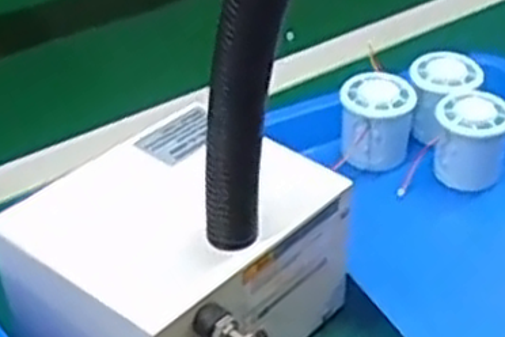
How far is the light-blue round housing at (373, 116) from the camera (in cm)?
69.6
